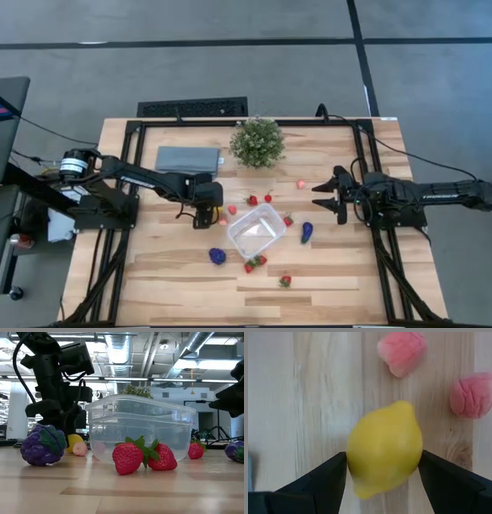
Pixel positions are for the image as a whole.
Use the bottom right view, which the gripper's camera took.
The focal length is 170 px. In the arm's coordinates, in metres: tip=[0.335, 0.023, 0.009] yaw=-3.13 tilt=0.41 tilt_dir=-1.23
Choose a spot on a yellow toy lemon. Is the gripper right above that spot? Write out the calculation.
Yellow toy lemon: pixel (385, 449)
Spot straight below the gripper: (381, 458)
Gap right in the picture ~ 0.003 m
Gap up in the picture ~ 0.007 m
Picture right, in the arm's axes = (cos(yaw), sin(yaw)) = (cos(-3.13), sin(-3.13)) = (-1.000, -0.012)
Picture up, in the arm's axes = (-sin(yaw), cos(yaw)) = (0.012, -1.000)
Move = gap right * picture right + gap up * picture up = 0.003 * (-1.000, -0.012) + 0.007 * (0.012, -1.000) = (-0.003, -0.007) m
Goal = tip + move = (0.335, 0.023) + (-0.003, -0.007) = (0.332, 0.016) m
Distance to move = sqrt((-0.003)**2 + (-0.007)**2) = 0.008 m
Lined up (within 0.02 m)? 0.008 < 0.02, so yes
